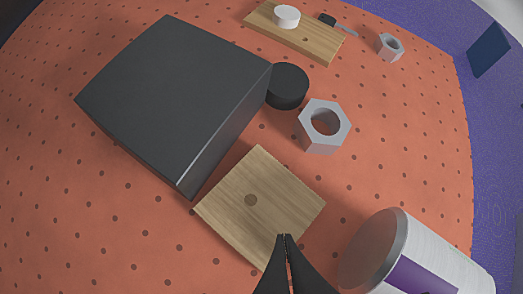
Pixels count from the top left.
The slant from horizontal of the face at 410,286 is 25 deg.
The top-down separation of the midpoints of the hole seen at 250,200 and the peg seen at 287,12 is 0.191 m.
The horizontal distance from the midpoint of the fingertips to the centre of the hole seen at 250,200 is 0.029 m.
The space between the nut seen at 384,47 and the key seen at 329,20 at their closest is 0.021 m.
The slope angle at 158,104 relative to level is 0 deg.
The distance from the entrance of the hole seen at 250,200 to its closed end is 0.005 m.
